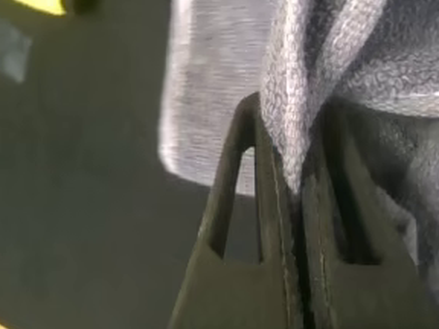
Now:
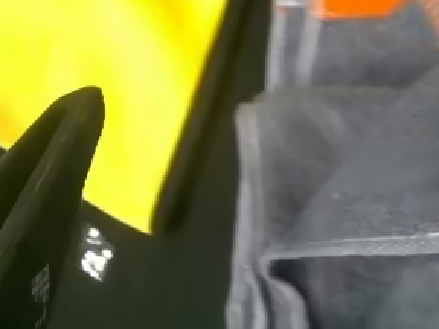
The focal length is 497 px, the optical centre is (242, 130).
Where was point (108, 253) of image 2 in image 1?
[27, 46]
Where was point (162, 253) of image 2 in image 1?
[82, 37]
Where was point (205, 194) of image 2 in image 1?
out of view
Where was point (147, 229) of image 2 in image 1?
[57, 10]
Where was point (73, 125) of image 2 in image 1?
on the gripper
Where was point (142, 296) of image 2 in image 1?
[67, 93]
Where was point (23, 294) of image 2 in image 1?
on the gripper
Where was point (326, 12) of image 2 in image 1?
out of view
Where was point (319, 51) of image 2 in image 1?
out of view
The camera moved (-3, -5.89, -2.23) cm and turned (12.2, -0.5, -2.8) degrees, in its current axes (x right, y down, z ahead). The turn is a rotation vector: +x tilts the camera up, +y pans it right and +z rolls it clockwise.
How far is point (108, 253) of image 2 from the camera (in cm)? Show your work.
Match in image 1: (27, 46)
Lens distortion: small
With the camera's turn undone = (27, 46) rotated by (-12.2, 0.5, 2.8) degrees = (37, 143)
Parallax in y = 143 − 253 = -110 px
Pixels from centre = 143 − 130 = 13 px
Depth = (focal length × move down − pixels from centre × move ahead) ÷ parallax = (497 × (-5.89) − 13 × (-2.23)) ÷ (-110) = (-2927.33 − (-28.99)) ÷ (-110) = -2898.34 ÷ (-110) = 26.3 cm
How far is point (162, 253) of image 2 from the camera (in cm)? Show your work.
Match in image 1: (82, 37)
Lens distortion: small
With the camera's turn undone = (82, 37) rotated by (-12.2, 0.5, 2.8) degrees = (92, 137)
Parallax in y = 137 − 253 = -116 px
Pixels from centre = 137 − 130 = 7 px
Depth = (focal length × move down − pixels from centre × move ahead) ÷ parallax = (497 × (-5.89) − 7 × (-2.23)) ÷ (-116) = (-2927.33 − (-15.61)) ÷ (-116) = -2911.72 ÷ (-116) = 25.1 cm
